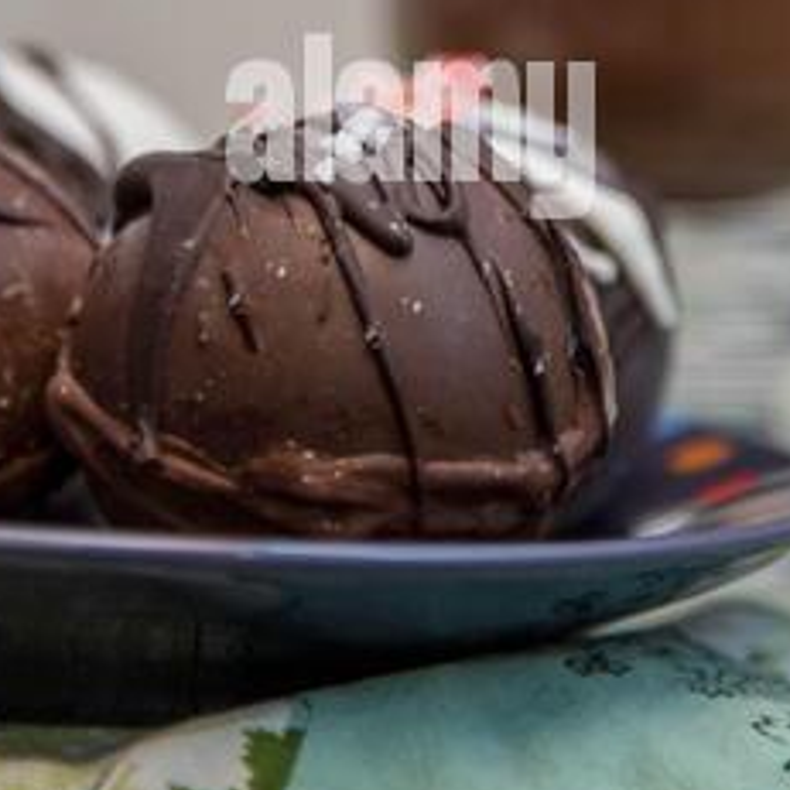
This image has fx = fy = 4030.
Check whether the distance from the camera to the chocolate sphere at [336, 347] exceeds 0.2 metres. Answer yes or no.
Answer:
Yes.
I'd like the distance from the camera to the spot at [689, 565].
Answer:
Approx. 0.425 metres.
The spot at [620, 206] and the spot at [203, 350]: which is further from the camera?
Answer:
The spot at [620, 206].
Guess how far the spot at [25, 237] is from the lens.
Answer:
Approx. 0.448 metres.
Tell me how far it is between the spot at [689, 565] and the chocolate sphere at [336, 347].
Answer:
Approx. 0.044 metres.
